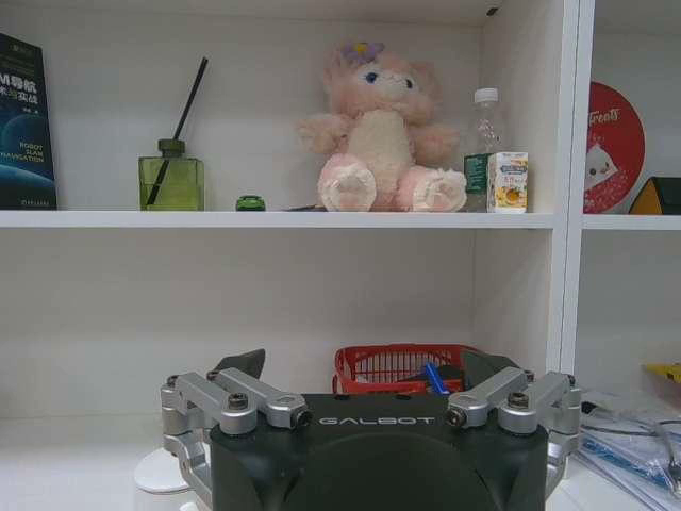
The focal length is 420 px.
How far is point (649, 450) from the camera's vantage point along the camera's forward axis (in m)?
0.544

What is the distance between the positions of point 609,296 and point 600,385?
0.174 m

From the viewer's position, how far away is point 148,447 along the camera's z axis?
58.6 cm

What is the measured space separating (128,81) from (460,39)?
1.823 ft

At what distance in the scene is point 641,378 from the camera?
0.805 meters

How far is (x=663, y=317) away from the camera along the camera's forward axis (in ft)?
2.611

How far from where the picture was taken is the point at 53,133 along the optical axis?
0.669m

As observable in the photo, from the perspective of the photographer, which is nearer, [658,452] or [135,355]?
[658,452]

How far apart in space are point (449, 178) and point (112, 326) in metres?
0.597

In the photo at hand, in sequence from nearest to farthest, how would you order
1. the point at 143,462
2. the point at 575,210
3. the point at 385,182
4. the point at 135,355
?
the point at 143,462 → the point at 575,210 → the point at 385,182 → the point at 135,355

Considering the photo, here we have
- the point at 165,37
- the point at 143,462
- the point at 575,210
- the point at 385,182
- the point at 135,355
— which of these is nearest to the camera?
the point at 143,462

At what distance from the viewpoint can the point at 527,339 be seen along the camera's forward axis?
22.63 inches

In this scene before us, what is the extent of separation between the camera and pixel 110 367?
0.716 metres

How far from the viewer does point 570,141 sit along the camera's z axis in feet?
1.647

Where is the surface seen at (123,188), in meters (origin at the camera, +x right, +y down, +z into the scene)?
(-0.360, -0.121, 0.688)

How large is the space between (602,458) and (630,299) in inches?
13.94

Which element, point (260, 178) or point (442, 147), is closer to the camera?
point (442, 147)

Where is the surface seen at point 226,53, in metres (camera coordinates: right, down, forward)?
(-0.190, -0.341, 0.682)

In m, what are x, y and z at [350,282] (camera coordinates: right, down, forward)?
(0.015, 0.036, 0.737)

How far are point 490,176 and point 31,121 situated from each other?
683mm

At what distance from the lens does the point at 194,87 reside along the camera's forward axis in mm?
663

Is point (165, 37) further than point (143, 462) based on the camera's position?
Yes

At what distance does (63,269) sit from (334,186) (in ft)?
1.650
